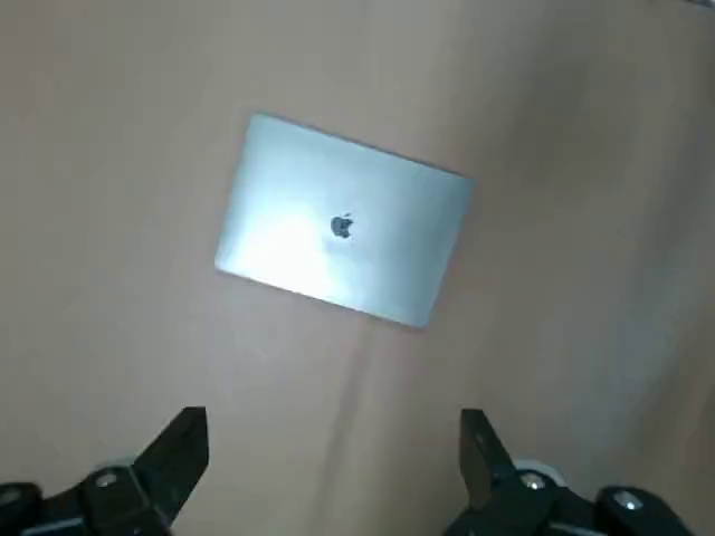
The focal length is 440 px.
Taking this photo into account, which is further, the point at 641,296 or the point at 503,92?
the point at 641,296

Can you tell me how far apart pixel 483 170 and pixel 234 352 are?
0.385 metres

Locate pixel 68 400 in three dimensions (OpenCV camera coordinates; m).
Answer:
(-0.386, 0.167, 0.569)

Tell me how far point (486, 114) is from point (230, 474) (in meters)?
0.576

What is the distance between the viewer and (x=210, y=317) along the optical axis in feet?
1.793

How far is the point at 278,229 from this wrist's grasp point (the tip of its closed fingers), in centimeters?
38.1

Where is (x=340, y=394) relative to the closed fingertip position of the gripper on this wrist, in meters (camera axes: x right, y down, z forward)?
(-0.017, 0.110, 0.420)

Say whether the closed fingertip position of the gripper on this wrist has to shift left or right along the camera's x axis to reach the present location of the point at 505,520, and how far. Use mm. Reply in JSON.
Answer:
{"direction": "right", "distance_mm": 35}

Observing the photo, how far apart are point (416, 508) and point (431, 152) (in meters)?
0.486

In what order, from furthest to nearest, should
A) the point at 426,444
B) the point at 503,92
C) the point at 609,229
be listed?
1. the point at 426,444
2. the point at 609,229
3. the point at 503,92

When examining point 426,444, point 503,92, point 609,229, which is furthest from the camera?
point 426,444

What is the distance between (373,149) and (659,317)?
434mm

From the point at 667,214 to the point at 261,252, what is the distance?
507mm

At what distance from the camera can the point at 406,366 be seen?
56.8 centimetres

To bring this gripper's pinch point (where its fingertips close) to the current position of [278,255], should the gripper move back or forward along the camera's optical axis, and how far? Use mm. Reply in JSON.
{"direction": "forward", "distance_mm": 363}

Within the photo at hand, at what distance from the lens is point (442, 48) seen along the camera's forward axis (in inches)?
19.49

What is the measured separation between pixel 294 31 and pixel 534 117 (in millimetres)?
297

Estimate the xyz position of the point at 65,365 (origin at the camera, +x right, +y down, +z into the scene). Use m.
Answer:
(-0.384, 0.120, 0.561)

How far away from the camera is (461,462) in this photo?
5.35 inches

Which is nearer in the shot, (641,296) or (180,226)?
(180,226)

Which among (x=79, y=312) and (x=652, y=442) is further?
(x=652, y=442)

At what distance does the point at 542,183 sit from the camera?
526mm

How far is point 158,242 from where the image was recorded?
0.530 m

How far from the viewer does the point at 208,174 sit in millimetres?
513

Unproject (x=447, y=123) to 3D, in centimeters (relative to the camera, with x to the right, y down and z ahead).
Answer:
(10.3, -17.7, 50.7)

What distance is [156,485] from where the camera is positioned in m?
0.108

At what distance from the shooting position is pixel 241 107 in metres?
0.500
